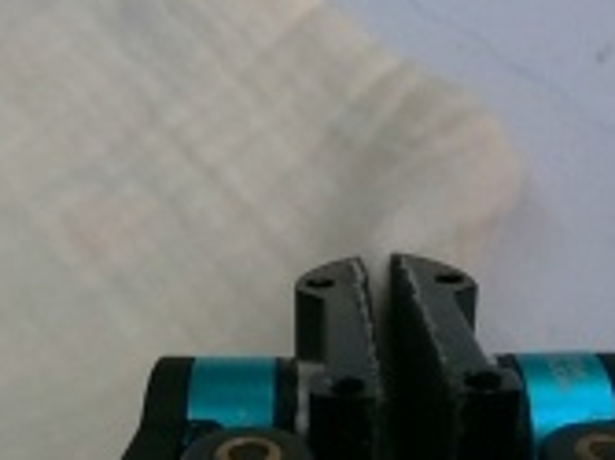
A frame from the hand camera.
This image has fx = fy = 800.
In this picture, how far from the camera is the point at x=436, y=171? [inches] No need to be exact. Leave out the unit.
5

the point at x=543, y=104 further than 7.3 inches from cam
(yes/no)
no

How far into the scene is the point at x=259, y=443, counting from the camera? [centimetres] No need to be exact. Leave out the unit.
7

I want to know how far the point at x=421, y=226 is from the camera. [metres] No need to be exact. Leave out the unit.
0.12

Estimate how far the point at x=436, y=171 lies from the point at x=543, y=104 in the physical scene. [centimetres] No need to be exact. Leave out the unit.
3

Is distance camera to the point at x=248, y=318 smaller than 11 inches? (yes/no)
yes

